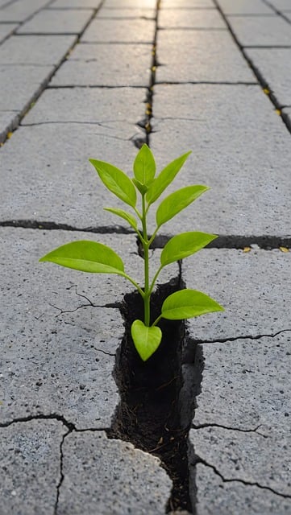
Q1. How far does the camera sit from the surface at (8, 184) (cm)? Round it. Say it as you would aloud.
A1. ninety centimetres

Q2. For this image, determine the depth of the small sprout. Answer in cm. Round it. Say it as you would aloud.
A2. sixty-four centimetres

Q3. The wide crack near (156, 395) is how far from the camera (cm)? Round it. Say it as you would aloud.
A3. sixty-seven centimetres

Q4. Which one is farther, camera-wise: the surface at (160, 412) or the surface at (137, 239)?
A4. the surface at (137, 239)

